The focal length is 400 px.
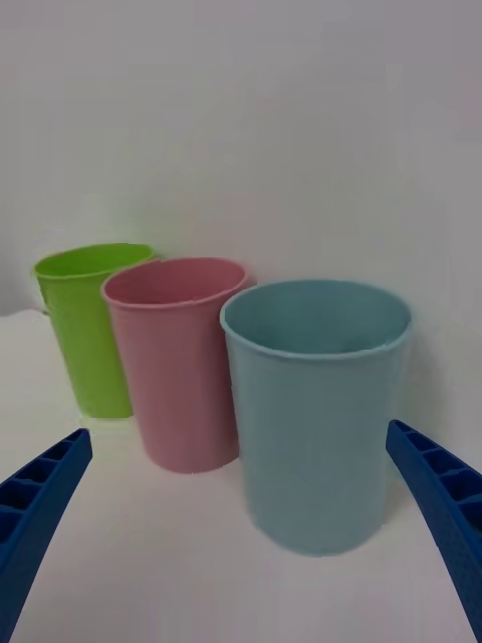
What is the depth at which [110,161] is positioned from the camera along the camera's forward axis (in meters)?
0.58

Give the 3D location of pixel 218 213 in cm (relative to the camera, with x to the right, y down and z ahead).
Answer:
(-2.3, -13.7, 48.8)

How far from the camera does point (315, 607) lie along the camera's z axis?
13.03 inches

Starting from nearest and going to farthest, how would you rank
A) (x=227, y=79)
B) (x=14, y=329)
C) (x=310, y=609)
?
(x=310, y=609) → (x=227, y=79) → (x=14, y=329)

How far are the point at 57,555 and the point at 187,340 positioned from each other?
0.25 meters

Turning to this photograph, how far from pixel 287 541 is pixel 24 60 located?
0.77m

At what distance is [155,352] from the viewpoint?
0.40 m

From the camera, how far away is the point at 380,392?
29.6 cm

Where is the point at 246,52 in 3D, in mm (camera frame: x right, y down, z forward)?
(10, -273, 392)

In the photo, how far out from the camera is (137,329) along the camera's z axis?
0.40 metres

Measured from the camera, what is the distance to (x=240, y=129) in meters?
0.43

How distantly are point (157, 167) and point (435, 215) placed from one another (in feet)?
1.16

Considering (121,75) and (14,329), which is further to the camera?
(14,329)

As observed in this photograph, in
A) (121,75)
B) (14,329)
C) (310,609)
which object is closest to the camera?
(310,609)

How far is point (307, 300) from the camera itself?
40.8 centimetres

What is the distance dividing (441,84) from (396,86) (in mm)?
35

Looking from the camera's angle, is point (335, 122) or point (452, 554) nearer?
point (452, 554)

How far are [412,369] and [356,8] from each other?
330mm

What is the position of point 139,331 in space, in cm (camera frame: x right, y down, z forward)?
(-9.8, 0.7, 39.7)

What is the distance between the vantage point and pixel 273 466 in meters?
0.34

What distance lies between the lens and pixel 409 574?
35.1 centimetres

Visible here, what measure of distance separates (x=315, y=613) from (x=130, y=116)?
0.59 m
